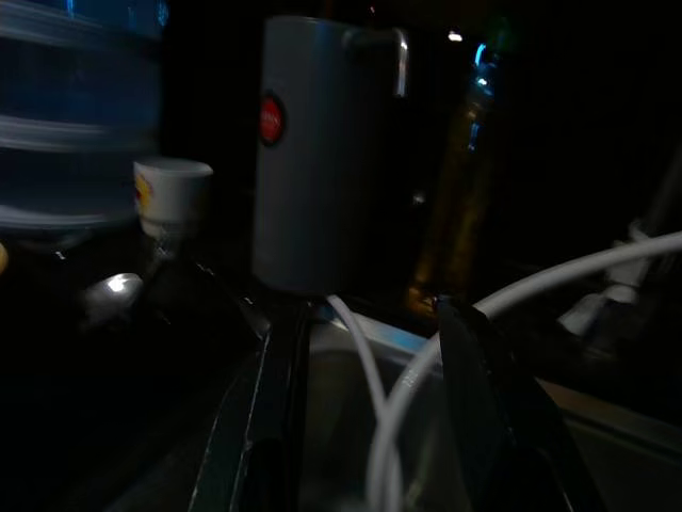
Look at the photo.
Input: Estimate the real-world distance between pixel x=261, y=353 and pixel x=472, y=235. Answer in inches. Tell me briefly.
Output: They're about 13.4 in apart.
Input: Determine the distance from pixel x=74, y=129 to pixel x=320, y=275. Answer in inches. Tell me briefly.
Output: About 11.4 in, straight-line.
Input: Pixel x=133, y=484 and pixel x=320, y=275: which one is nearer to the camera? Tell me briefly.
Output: Pixel x=133, y=484, by the look of it.
